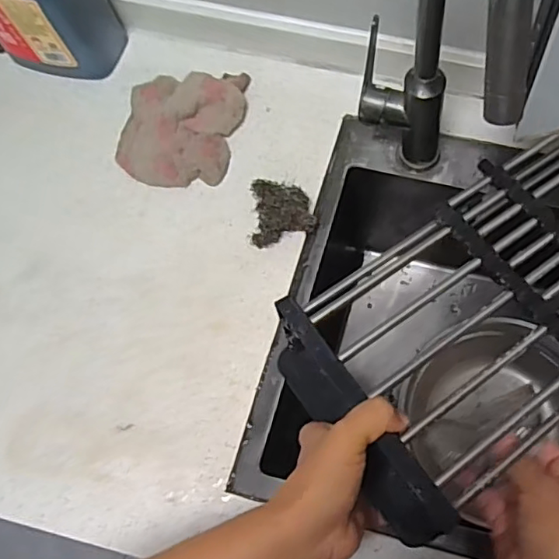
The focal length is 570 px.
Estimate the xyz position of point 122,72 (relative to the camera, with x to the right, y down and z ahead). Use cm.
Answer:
(-19.3, -26.2, 77.5)

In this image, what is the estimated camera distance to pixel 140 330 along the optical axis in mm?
631

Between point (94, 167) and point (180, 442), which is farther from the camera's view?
point (94, 167)

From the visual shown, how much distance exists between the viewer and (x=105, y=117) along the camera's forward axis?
76.2 centimetres

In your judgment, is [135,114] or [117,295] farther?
[135,114]

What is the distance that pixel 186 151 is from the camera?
0.69m

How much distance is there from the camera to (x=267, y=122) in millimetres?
714

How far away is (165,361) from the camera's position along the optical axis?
61.7 centimetres

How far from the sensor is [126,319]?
638 mm

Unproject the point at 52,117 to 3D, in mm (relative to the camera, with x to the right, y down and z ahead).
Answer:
(-293, -214, 824)

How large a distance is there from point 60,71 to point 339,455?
0.64 meters

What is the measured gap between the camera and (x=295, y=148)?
0.69 m

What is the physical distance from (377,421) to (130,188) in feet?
1.51

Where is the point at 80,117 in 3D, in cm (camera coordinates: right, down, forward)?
(-24.9, -20.8, 79.4)

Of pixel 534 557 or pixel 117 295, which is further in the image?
pixel 117 295

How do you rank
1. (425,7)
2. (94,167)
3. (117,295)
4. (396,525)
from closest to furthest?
1. (396,525)
2. (425,7)
3. (117,295)
4. (94,167)

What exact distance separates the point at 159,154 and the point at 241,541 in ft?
1.58

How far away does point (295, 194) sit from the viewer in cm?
64.3

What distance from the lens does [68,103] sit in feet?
2.65

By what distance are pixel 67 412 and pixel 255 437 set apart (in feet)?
0.63

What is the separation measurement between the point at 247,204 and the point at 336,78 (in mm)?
208

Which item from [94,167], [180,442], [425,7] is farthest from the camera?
[94,167]

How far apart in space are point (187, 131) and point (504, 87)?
0.47 meters
